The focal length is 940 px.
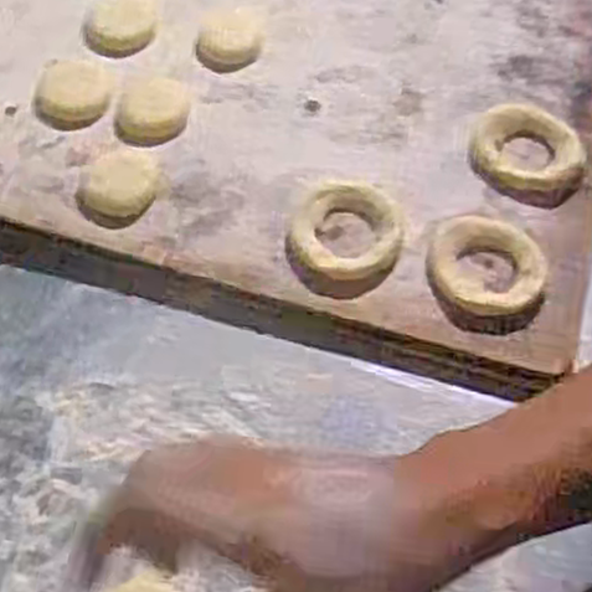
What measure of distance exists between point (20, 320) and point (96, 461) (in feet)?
0.33

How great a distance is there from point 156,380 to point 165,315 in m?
0.04

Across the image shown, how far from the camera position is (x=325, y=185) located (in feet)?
1.96

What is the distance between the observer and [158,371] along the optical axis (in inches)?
21.76

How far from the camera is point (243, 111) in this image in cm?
63.5

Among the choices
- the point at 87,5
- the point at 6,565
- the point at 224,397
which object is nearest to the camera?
the point at 6,565

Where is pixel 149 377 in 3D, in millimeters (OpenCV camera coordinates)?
(-85, 47, 552)

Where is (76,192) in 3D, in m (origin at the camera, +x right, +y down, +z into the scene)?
(-0.141, -0.066, 0.596)

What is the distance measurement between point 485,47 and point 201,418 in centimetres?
33.7

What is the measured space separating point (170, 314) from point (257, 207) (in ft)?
0.28

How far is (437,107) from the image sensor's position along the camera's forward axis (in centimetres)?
64.5

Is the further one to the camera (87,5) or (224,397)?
(87,5)

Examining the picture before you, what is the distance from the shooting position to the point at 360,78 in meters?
0.66

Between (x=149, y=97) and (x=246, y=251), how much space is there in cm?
13.9

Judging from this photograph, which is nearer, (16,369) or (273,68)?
(16,369)

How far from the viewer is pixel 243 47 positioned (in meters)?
0.66

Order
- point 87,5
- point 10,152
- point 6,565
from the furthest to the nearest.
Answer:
1. point 87,5
2. point 10,152
3. point 6,565

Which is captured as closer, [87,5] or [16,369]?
[16,369]

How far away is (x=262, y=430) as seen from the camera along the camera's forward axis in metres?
0.54

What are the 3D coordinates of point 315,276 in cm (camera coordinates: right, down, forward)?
(1.1, -1.3, 57.3)

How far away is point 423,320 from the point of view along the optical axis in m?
0.56

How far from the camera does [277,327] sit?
565mm

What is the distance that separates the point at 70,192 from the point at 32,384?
0.13m
